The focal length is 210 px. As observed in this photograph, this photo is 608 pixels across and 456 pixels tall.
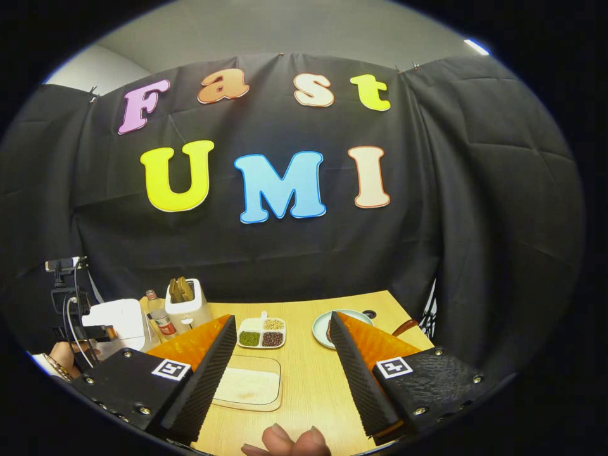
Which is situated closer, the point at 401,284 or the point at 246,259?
the point at 246,259

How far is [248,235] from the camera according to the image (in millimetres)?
760

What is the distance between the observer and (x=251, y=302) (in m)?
0.812

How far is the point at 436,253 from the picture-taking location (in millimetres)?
836

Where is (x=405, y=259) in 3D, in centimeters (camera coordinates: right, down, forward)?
(49.1, 16.6, 88.5)

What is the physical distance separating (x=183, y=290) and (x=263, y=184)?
1.659ft

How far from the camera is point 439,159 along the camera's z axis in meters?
0.740

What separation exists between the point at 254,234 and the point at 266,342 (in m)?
0.446

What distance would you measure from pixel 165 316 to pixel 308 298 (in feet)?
1.945

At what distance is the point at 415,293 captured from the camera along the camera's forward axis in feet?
2.863

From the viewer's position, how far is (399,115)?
79.0 cm

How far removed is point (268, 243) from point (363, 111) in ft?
2.586

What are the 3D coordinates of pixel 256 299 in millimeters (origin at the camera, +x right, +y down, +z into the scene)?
(-201, 352, 814)

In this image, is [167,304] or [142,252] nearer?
[167,304]

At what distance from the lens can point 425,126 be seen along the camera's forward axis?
766mm

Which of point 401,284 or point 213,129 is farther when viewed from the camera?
point 401,284

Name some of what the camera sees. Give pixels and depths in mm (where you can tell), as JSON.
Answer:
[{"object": "wooden table", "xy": [312, 386], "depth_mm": 352}, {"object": "rice cooker", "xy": [120, 320]}, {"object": "brown handle", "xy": [404, 328], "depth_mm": 541}]

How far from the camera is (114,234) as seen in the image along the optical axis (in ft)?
1.978
